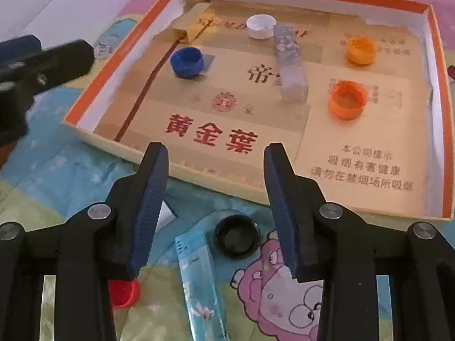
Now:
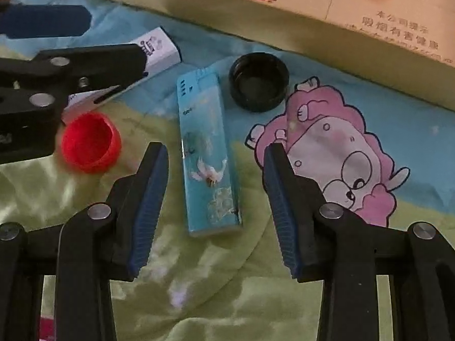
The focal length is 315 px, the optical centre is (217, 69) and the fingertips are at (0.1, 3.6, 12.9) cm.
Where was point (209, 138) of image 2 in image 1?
[202, 286]
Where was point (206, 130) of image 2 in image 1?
[200, 280]
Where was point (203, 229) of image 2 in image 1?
out of view
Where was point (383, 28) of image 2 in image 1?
[347, 164]
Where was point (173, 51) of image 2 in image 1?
[169, 214]
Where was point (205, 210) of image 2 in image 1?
[204, 335]
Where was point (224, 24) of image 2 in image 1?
[208, 182]
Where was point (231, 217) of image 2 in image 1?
[222, 338]
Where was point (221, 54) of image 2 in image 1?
[207, 210]
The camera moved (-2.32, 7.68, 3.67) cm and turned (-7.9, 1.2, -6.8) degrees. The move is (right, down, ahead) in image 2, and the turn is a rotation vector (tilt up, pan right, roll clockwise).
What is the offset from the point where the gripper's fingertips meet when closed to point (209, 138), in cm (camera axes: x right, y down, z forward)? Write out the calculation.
Same point in image 1: (202, 286)
Lens distortion: too large to triangulate
Depth by eye ≈ 13.8 cm
Right of the camera = (x - centre x) * depth / focal length = (209 - 217) * 13.8 / 315 = -0.4 cm
Down from the camera = (y - centre y) * depth / focal length = (138 - 69) * 13.8 / 315 = 3.0 cm
Offset = (right, down, depth) - fingertips = (-0.4, 3.0, 13.8) - (0.1, 3.6, 12.9) = (-0.5, -0.6, 0.9) cm
Is that point where the fingertips would close? maybe
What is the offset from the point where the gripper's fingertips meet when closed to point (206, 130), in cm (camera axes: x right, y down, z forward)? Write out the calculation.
Same point in image 1: (200, 280)
Lens distortion: too large to triangulate
Depth by eye ≈ 14.1 cm
Right of the camera = (x - centre x) * depth / focal length = (206 - 217) * 14.1 / 315 = -0.5 cm
Down from the camera = (y - centre y) * depth / focal length = (130 - 69) * 14.1 / 315 = 2.7 cm
Offset = (right, down, depth) - fingertips = (-0.5, 2.7, 14.1) - (0.1, 3.6, 12.9) = (-0.6, -0.9, 1.2) cm
Is that point where the fingertips would close? maybe
